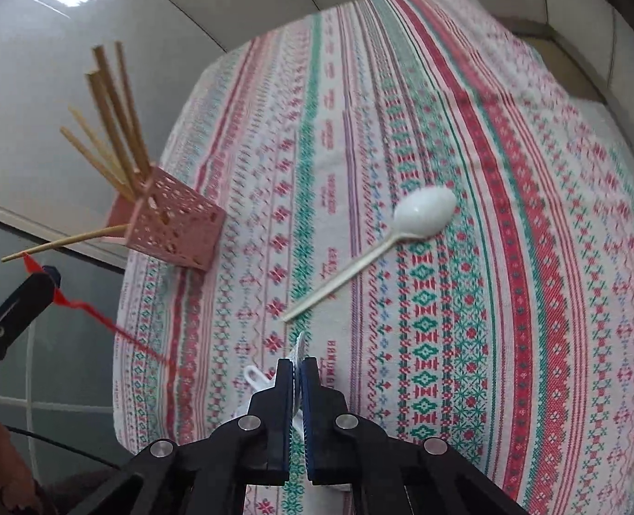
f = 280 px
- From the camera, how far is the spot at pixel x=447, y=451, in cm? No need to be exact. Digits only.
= 7
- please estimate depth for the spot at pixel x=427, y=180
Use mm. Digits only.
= 204
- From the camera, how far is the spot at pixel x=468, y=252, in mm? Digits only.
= 175
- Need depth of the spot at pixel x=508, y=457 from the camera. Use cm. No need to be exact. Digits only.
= 12
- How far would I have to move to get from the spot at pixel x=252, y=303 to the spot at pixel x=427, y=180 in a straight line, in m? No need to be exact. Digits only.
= 0.17
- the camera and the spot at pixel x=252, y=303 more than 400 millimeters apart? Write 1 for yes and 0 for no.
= 0
